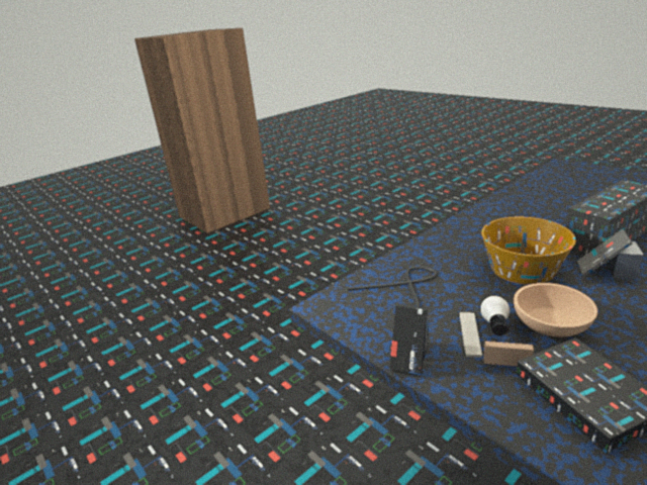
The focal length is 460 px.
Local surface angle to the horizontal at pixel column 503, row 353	89 degrees
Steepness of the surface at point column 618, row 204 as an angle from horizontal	0 degrees
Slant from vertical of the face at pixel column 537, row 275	18 degrees
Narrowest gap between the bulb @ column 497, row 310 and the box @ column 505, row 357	45 mm
